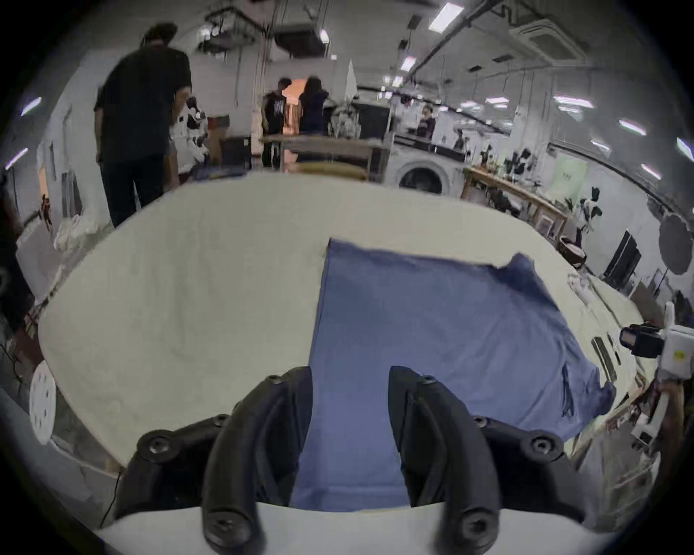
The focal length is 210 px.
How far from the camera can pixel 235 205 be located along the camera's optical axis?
0.55 meters

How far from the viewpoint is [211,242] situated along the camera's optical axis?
1.293 ft

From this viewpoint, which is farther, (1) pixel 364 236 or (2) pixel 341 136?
(2) pixel 341 136

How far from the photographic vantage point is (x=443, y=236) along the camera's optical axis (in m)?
0.58

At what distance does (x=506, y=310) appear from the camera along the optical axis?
1.184ft

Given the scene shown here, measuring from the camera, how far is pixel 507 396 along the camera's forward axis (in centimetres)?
22.2

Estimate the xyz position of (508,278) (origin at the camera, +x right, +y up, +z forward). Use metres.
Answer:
(0.408, -0.001, 0.419)

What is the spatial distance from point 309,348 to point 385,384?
110 mm

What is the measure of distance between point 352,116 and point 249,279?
1.64 metres

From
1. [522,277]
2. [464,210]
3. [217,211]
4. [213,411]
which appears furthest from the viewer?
[464,210]

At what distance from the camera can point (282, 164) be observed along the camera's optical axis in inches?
62.96

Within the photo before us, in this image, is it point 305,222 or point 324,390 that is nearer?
point 324,390

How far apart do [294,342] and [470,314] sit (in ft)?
1.05

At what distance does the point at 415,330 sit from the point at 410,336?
17 mm

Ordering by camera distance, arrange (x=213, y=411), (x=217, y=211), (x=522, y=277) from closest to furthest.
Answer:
(x=213, y=411), (x=522, y=277), (x=217, y=211)

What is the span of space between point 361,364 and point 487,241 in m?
0.66

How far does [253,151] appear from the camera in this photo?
15.098 feet

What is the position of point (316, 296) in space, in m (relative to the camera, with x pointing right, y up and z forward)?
(-0.051, -0.030, 0.330)

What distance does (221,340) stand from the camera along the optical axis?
240 millimetres

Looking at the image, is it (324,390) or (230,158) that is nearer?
(324,390)

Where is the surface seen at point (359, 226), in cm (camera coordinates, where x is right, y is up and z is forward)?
(3.3, 13.9, 54.1)

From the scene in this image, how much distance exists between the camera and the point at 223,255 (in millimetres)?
369

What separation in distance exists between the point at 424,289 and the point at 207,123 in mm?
5688
